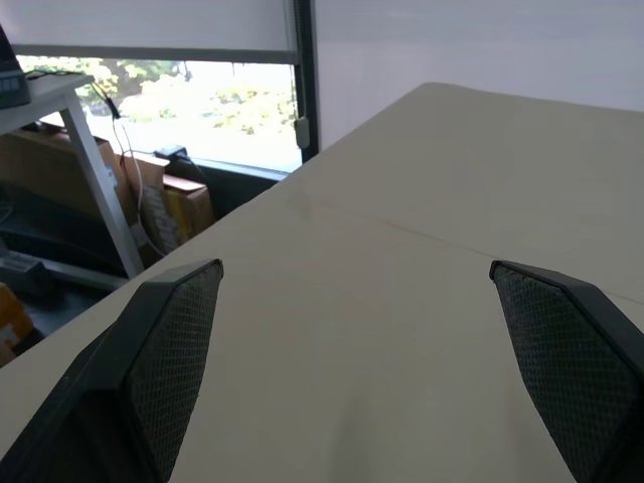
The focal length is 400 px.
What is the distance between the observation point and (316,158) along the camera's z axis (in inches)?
17.83

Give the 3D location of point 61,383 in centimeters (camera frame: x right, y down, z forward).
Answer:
(-3.9, 2.1, 6.0)

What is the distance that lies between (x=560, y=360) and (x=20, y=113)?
106.3 centimetres

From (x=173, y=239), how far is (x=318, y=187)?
1108 mm

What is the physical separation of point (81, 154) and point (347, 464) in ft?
3.726

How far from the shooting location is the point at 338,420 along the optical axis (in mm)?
178

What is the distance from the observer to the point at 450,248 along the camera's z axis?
0.309m

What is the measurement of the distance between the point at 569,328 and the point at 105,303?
0.269 meters

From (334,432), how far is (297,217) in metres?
0.209

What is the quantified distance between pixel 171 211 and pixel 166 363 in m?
1.327

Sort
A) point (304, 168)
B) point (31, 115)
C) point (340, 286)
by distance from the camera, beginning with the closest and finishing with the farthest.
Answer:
point (340, 286), point (304, 168), point (31, 115)

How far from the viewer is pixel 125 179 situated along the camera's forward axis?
4.291ft

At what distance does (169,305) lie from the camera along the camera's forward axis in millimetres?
72

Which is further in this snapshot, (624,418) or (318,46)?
(318,46)

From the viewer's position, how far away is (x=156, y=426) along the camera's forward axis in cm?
6.5

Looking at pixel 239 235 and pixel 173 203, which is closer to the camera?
pixel 239 235

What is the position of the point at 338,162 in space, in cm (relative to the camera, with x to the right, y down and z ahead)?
(1.9, -9.0, 44.4)

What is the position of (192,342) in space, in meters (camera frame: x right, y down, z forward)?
(-0.026, 0.020, 0.081)

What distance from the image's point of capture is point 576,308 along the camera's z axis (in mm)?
72

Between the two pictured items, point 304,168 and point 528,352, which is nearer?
point 528,352

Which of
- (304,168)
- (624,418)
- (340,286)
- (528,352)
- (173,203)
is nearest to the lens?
(624,418)

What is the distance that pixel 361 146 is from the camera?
1.574 ft

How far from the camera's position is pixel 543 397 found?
8.0 cm
